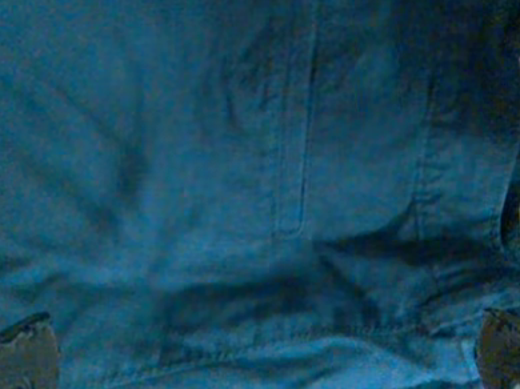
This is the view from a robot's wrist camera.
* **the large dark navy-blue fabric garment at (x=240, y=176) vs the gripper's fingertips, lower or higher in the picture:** Higher.
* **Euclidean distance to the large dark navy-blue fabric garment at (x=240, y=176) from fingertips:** 0.122 metres.
